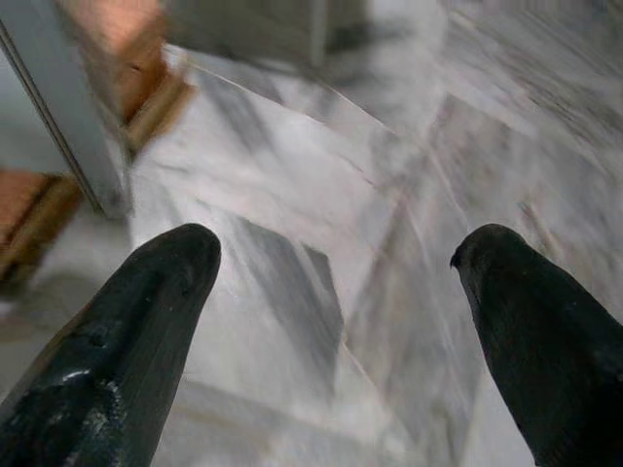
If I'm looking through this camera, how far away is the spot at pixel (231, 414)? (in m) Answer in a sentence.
The z-distance from the camera to the spot at pixel (231, 414) is 0.670 m.
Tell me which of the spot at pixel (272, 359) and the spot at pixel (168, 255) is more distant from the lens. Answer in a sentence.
Comparing how far the spot at pixel (272, 359) and the spot at pixel (168, 255) are from the camera, the farther is the spot at pixel (272, 359).
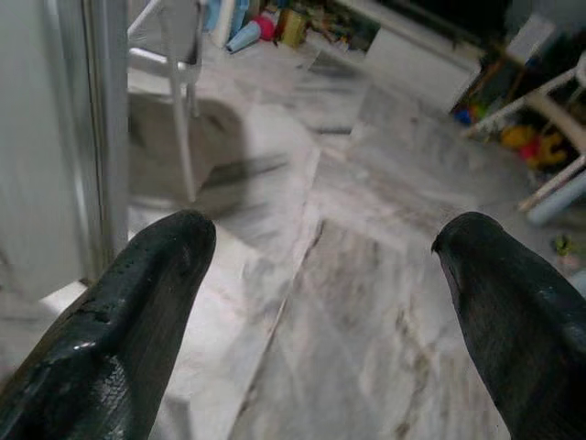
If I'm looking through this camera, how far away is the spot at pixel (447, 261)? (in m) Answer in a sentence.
The z-distance from the camera to the spot at pixel (447, 261) is 0.100 m.
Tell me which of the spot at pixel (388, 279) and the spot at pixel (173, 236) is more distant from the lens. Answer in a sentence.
Comparing how far the spot at pixel (388, 279) and the spot at pixel (173, 236) are from the camera, the farther is the spot at pixel (388, 279).
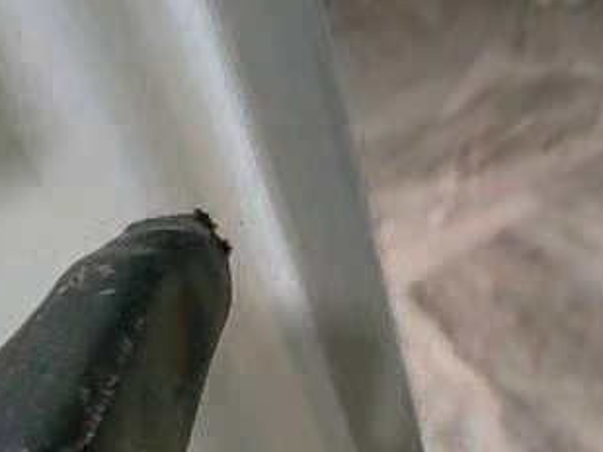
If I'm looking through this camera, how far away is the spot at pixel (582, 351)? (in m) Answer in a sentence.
The z-distance from the camera to the spot at pixel (582, 351) is 1.030 m.
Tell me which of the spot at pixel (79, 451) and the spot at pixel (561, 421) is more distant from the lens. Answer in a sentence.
Comparing how far the spot at pixel (79, 451) and the spot at pixel (561, 421) are from the camera, the farther is the spot at pixel (561, 421).
